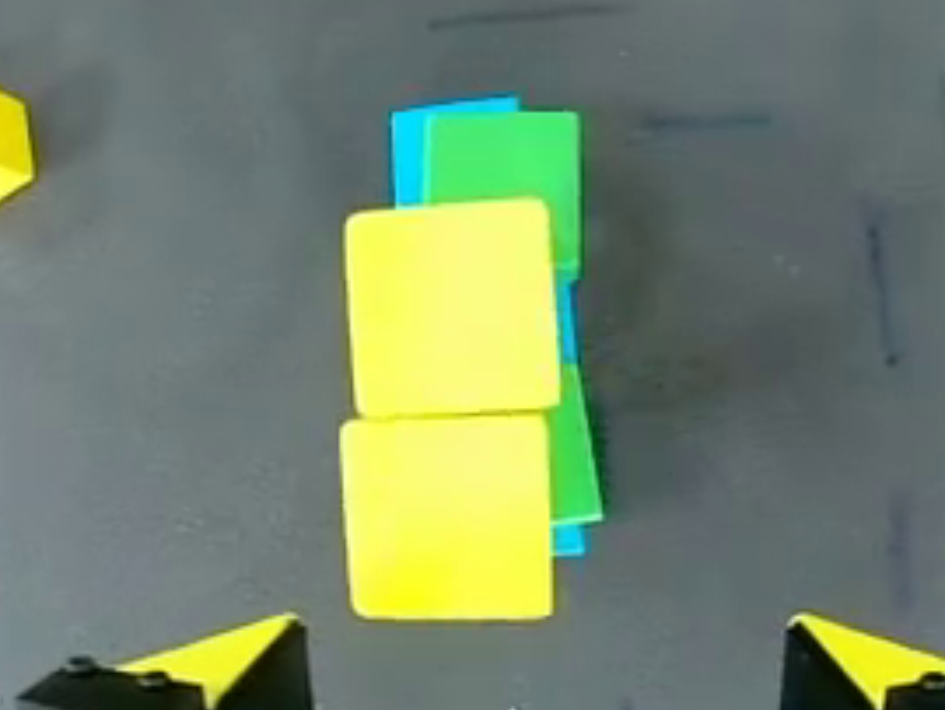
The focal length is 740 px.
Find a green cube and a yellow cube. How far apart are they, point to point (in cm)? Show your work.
Green cube: pixel (523, 155), depth ~ 13.3 cm
Yellow cube: pixel (446, 498), depth ~ 10.4 cm
Difference across the image ~ 5.9 cm
Depth difference = 13.3 - 10.4 = 2.9 cm
Total distance = sqrt(difference across the image**2 + depth difference**2) = sqrt(5.9**2 + 2.9**2) = 6.6 cm
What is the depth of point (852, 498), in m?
0.19
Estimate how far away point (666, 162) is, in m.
0.19
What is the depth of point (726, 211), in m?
0.19
